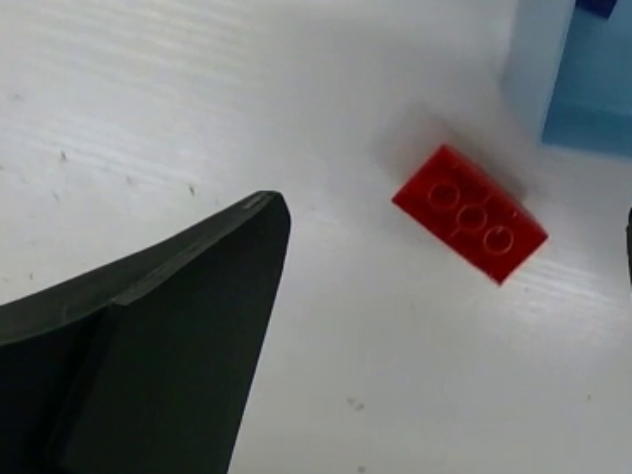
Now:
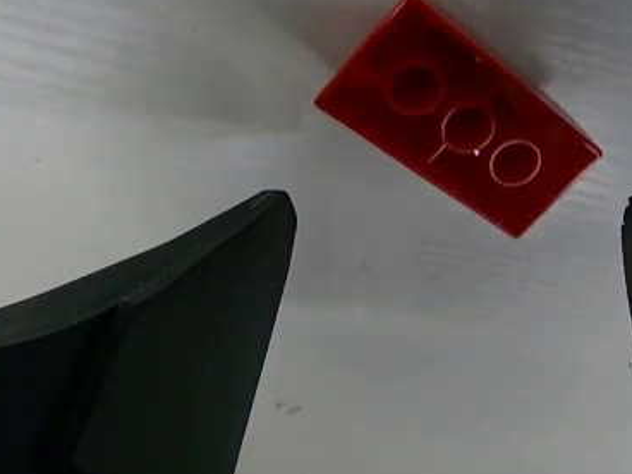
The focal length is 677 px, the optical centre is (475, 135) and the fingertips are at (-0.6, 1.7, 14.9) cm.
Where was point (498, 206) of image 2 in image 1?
[488, 265]
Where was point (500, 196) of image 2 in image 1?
[490, 259]
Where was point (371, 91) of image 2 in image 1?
[420, 196]
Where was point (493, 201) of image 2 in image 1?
[486, 262]
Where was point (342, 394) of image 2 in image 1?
[388, 396]
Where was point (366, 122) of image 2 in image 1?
[417, 212]
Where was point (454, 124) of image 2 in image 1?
[463, 216]
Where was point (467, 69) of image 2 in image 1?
[472, 187]
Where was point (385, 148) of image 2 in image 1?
[427, 227]
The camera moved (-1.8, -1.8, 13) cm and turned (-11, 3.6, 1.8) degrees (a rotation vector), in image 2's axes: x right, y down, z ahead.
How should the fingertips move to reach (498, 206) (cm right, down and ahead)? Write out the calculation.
Same point in image 1: (488, 265)
Lens distortion: small
Without the rotation = (488, 265) rotated by (11, -3.6, -1.8) degrees = (447, 134)
Parallax in y = 134 - 206 = -72 px
Pixels from centre = 134 - 135 = -1 px
Depth = (focal length · move down - pixels from centre · move ahead) / parallax = (677 · (-1.8) - (-1) · 13) / (-72) = (-1218.6 - (-13)) / (-72) = -1205.6 / (-72) = 16.7 cm
Right of the camera = (x - centre x) · depth / focal length = (498 - 475) · 16.7 / 677 = 0.6 cm
Down from the camera = (y - centre y) · depth / focal length = (206 - 135) · 16.7 / 677 = 1.8 cm
From the fingertips = (right, down, depth) - fingertips = (0.6, 1.8, 16.7) - (-0.6, 1.7, 14.9) = (1.2, 0.1, 1.8) cm
Would the fingertips close on that exact spot? maybe
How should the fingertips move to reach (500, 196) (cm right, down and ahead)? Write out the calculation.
Same point in image 1: (490, 259)
Lens distortion: small
Without the rotation = (490, 259) rotated by (11, -3.6, -1.8) degrees = (449, 128)
Parallax in y = 128 - 196 = -68 px
Pixels from centre = 128 - 135 = -7 px
Depth = (focal length · move down - pixels from centre · move ahead) / parallax = (677 · (-1.8) - (-7) · 13) / (-68) = (-1218.6 - (-91)) / (-68) = -1127.6 / (-68) = 16.6 cm
Right of the camera = (x - centre x) · depth / focal length = (500 - 475) · 16.6 / 677 = 0.6 cm
Down from the camera = (y - centre y) · depth / focal length = (196 - 135) · 16.6 / 677 = 1.5 cm
From the fingertips = (right, down, depth) - fingertips = (0.6, 1.5, 16.6) - (-0.6, 1.7, 14.9) = (1.2, -0.2, 1.7) cm
Would the fingertips close on that exact spot? maybe
